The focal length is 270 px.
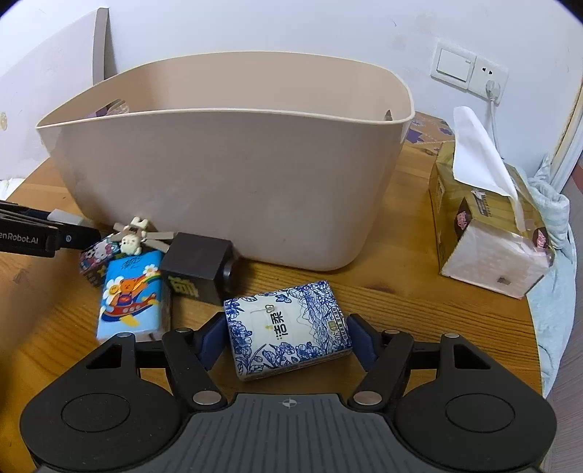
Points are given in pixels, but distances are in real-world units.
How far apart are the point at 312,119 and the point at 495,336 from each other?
0.665 feet

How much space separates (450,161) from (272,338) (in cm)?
22.9

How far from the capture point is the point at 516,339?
0.158m

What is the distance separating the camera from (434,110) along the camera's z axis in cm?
46.2

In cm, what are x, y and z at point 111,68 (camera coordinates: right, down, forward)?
(-50.4, -53.0, 50.0)

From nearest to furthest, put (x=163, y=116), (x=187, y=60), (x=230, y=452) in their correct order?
(x=230, y=452) → (x=163, y=116) → (x=187, y=60)

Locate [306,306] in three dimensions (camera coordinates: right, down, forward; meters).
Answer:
(0.008, 0.025, 0.134)

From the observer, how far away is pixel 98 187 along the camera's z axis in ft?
0.528

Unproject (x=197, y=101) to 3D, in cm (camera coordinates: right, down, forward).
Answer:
(-11.7, -19.6, 28.9)

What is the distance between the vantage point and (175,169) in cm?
13.0

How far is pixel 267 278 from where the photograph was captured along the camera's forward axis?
0.628 ft

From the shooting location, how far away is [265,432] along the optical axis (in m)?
0.046

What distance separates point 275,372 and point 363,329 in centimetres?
4.6

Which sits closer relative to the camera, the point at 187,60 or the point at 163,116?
the point at 163,116

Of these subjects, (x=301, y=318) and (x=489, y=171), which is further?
(x=489, y=171)

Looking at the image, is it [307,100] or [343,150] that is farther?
[307,100]

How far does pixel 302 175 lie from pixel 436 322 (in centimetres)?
14.0

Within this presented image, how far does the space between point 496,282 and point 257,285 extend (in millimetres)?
195

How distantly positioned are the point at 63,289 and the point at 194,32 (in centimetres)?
59.3

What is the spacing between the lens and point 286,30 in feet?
1.345

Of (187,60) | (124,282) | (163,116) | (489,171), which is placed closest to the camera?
(163,116)

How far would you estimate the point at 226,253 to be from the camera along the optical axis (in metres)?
0.166

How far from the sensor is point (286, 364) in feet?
0.384
